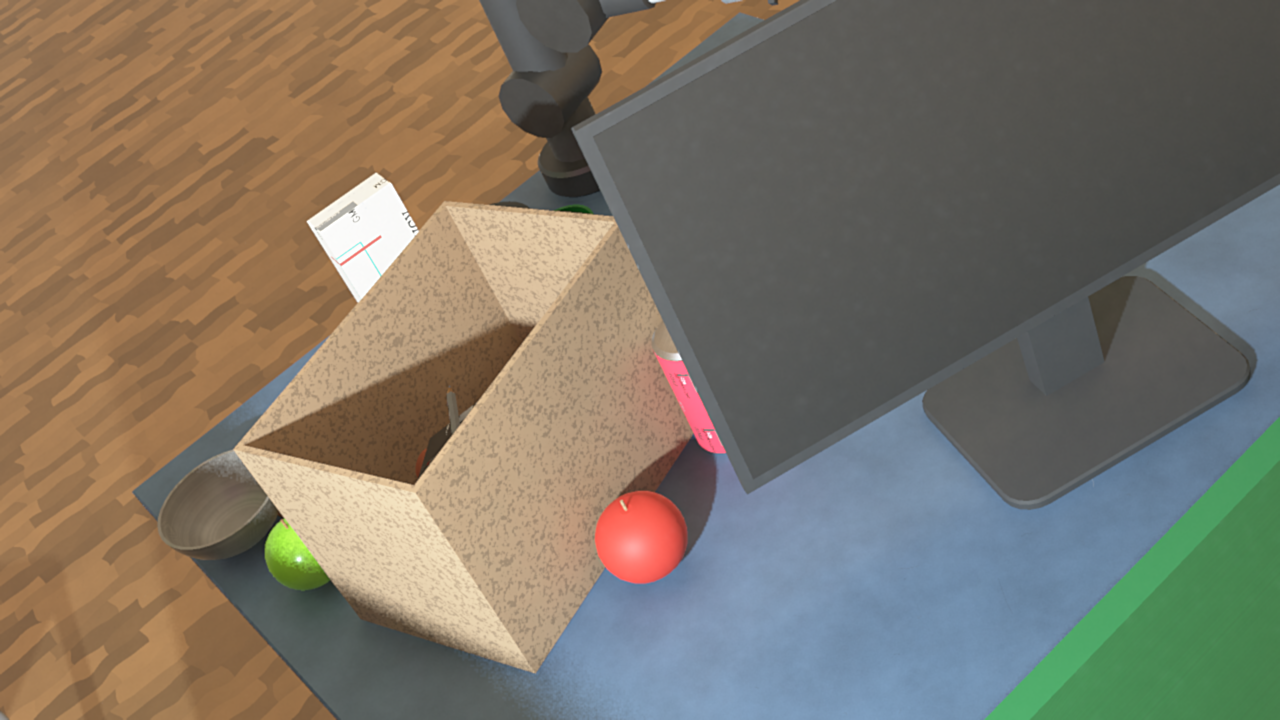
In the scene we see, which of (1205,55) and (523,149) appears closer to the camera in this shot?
(1205,55)

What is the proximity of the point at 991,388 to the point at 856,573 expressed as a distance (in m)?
0.201

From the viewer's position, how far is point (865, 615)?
1.249 m

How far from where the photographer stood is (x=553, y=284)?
1.458m

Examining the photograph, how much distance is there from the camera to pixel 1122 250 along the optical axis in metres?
1.263

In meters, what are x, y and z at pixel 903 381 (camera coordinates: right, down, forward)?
(0.198, 0.016, 1.251)

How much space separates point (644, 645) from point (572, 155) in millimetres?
657

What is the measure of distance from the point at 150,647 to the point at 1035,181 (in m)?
2.106

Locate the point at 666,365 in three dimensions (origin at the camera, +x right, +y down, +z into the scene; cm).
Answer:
(2.2, 0.5, 136.9)

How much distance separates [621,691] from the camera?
1281 mm

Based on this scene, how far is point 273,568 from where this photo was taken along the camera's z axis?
1.462m

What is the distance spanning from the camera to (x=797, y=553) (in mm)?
1318

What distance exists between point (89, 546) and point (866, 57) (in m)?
2.429

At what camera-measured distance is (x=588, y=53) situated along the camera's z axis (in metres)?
1.750

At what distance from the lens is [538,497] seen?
1.300m

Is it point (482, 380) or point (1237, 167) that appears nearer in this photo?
point (1237, 167)

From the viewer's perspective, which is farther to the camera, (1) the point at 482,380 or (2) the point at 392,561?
(1) the point at 482,380
